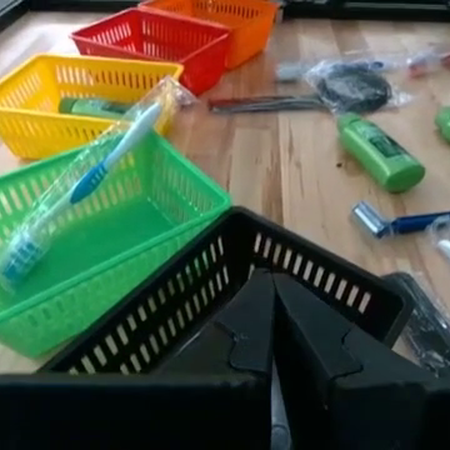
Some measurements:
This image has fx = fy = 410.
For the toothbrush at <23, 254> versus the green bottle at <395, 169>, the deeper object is the green bottle.
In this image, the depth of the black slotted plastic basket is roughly 0.222 m.
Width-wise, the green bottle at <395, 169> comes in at 0.034 m.
